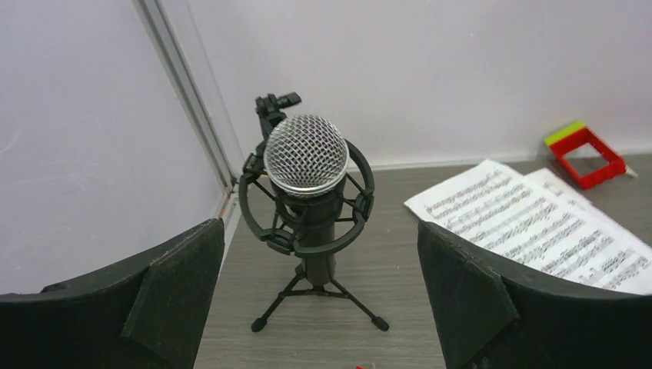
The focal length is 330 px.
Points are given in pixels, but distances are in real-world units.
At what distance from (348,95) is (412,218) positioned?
9.60 inches

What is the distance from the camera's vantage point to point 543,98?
56.6 cm

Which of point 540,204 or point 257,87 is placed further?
point 257,87

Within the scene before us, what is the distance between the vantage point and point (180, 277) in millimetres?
105

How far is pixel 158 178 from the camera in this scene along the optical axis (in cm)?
52.3

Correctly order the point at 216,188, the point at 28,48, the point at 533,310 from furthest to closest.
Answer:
the point at 216,188, the point at 28,48, the point at 533,310

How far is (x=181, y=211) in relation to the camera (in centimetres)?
57.7

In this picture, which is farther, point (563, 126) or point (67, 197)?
point (563, 126)

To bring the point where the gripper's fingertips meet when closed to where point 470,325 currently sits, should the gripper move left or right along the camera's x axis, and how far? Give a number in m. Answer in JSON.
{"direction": "right", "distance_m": 0.045}

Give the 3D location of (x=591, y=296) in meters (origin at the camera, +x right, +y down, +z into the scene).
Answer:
(0.049, 0.020, 0.060)

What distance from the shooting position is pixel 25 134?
12.85 inches

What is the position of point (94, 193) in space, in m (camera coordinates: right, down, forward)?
(-0.283, 0.008, 0.403)

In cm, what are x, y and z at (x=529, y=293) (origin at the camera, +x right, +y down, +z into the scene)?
(4.3, 2.3, 7.0)

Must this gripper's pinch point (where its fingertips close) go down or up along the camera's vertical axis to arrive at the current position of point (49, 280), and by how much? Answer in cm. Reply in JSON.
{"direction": "down", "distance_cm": 8.0}

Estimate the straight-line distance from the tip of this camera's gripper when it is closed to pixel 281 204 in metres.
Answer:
0.090

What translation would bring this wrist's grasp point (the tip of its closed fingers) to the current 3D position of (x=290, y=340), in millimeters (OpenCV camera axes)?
(-44, 183, 284)

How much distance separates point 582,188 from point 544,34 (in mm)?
257

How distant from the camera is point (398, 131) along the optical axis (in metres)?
0.634

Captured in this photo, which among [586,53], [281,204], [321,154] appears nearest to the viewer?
[321,154]

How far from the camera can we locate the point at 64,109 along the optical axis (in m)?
0.368

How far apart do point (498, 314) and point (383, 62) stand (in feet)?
1.737

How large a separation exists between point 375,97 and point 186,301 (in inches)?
21.25

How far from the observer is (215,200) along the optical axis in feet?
2.293

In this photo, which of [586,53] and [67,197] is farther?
[586,53]

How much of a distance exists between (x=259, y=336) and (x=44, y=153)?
12.95 inches

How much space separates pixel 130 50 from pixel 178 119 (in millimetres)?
136

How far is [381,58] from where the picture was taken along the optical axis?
1.793ft
